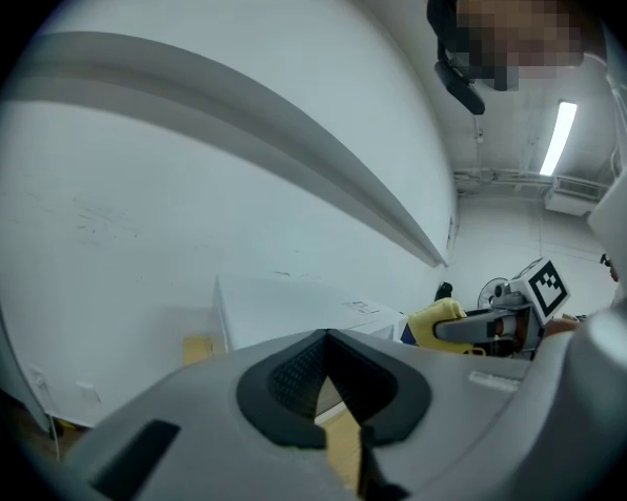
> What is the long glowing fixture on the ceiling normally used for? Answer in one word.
Lighting
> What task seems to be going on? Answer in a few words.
Handling objects with grippers
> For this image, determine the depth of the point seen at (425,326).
The depth at the point seen at (425,326) is 16.9 cm.
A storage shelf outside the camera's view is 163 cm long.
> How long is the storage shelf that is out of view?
163 cm
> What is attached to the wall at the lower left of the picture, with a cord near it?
A wall outlet
